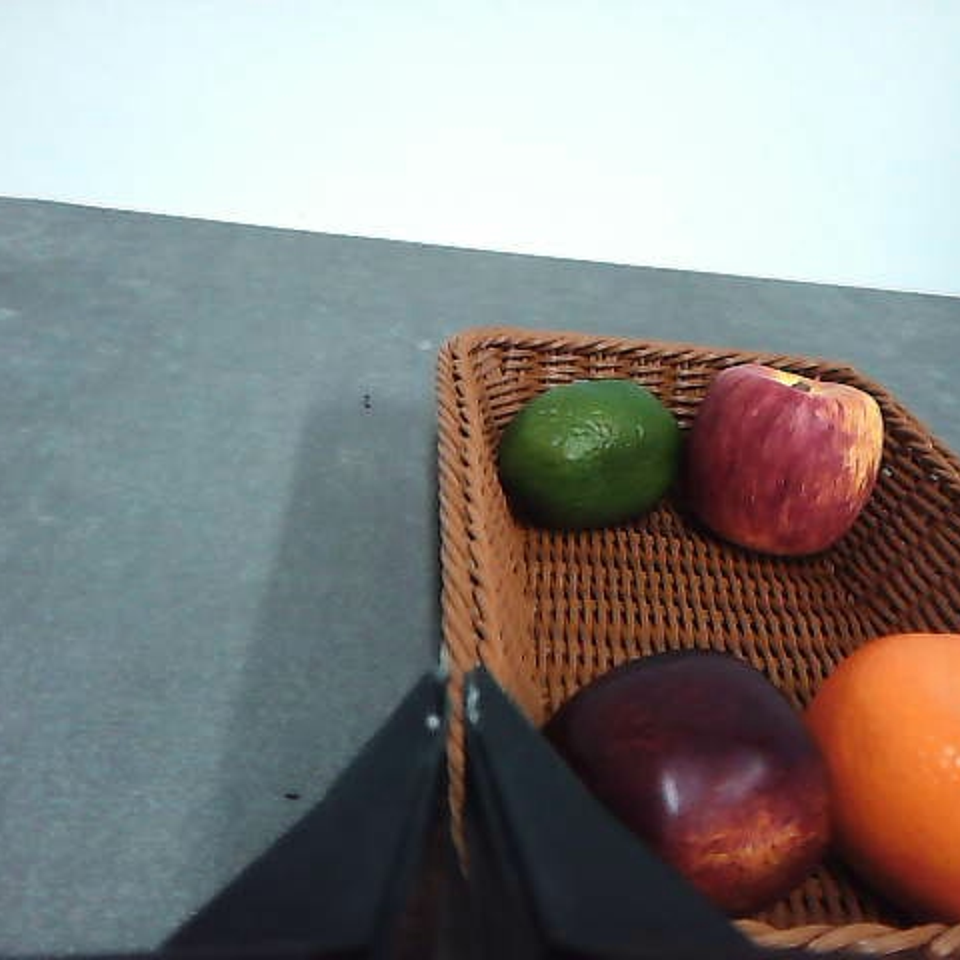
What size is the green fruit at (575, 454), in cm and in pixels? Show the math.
Real span ≈ 7.2 cm
Edge pixels: (499, 454), (679, 454)
Span in pixels = 679 - 499 = 180 px
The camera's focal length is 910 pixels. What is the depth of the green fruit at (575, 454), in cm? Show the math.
Distance from the camera = focal length · real span / span in pixels = 910 · 7.2 / 180 = 36.4 cm
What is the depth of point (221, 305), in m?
0.566
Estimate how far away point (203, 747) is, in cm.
26.8
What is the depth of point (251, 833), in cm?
24.5
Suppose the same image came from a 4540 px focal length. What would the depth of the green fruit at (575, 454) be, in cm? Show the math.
Distance from the camera = focal length · real span / span in pixels = 4540 · 7.2 / 180 = 181.6 cm
